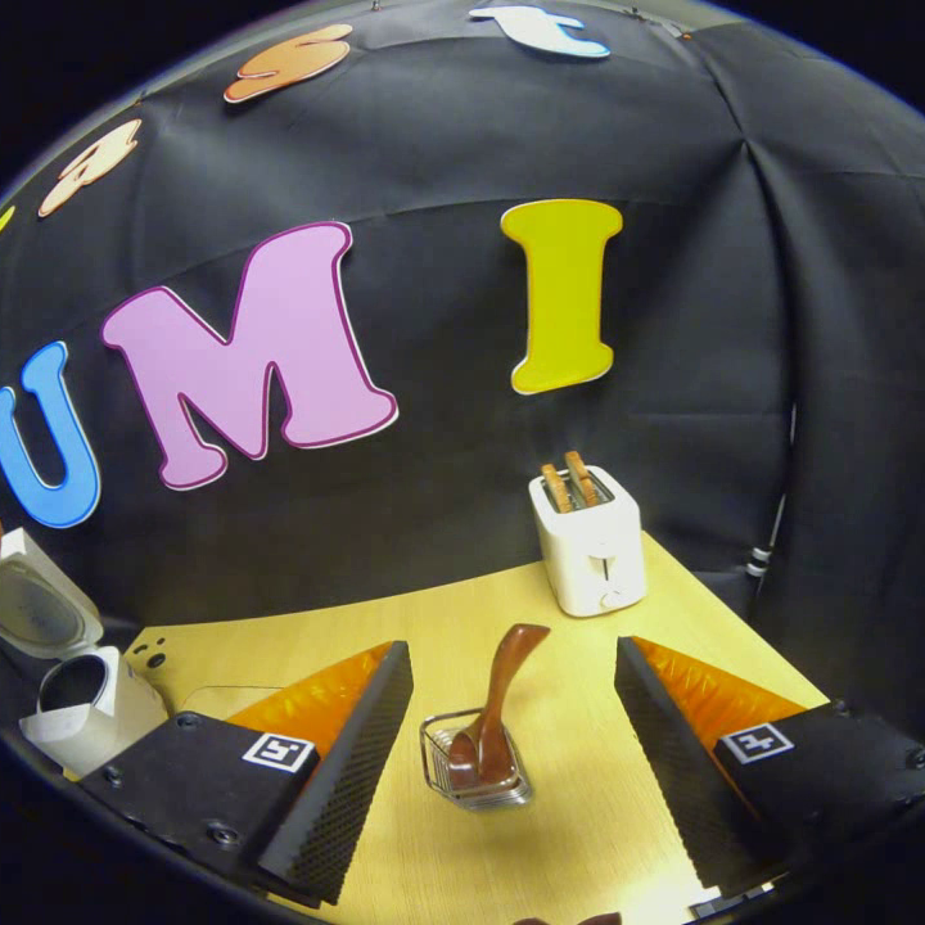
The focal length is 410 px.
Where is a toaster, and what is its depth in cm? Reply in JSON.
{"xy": [589, 541], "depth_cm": 48.0}
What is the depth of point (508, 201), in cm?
40.4
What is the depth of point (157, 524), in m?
0.490
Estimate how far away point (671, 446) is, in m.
0.620
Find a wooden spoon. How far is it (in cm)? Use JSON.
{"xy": [495, 707], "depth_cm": 29.8}
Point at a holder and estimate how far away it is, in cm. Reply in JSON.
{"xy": [475, 763], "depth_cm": 26.7}
